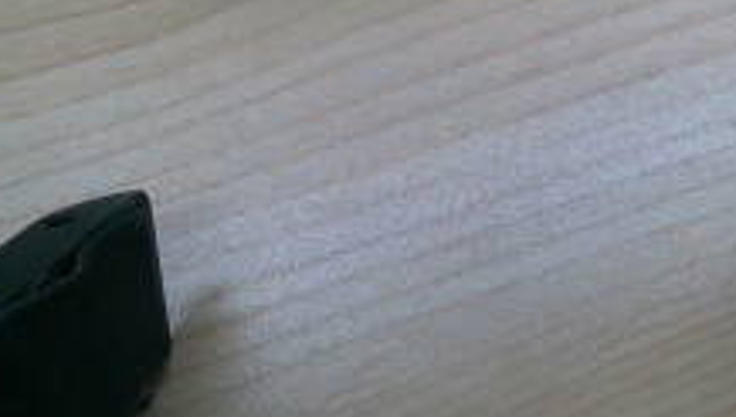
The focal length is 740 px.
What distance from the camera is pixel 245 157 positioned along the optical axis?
112mm

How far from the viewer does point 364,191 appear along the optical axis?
0.355 ft

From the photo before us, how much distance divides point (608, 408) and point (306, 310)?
1.64 inches

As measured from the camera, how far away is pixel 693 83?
0.110 meters

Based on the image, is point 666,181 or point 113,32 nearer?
point 666,181

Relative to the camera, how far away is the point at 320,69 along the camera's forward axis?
117 millimetres

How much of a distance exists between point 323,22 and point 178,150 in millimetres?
31

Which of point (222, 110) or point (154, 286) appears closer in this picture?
point (154, 286)

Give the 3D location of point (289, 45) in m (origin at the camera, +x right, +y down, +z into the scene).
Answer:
(-0.012, -0.026, 0.120)

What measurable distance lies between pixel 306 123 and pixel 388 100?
1.3cm

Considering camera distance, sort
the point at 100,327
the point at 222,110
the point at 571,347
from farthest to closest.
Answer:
the point at 222,110 → the point at 571,347 → the point at 100,327

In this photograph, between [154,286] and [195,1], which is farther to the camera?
[195,1]

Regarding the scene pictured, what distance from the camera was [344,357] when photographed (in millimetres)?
99

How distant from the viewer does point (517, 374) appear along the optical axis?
95mm

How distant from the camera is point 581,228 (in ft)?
0.335

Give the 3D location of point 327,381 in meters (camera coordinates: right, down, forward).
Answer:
(-0.005, 0.022, 0.098)

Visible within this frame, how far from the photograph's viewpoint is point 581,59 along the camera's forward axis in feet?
0.372

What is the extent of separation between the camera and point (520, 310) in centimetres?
9.9

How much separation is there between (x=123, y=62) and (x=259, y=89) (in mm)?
23

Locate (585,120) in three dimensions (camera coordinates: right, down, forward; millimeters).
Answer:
(33, -13, 109)

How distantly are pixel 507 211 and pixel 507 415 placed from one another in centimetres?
2.8

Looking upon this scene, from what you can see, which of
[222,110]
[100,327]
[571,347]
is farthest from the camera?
[222,110]

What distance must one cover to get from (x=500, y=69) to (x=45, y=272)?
73 millimetres
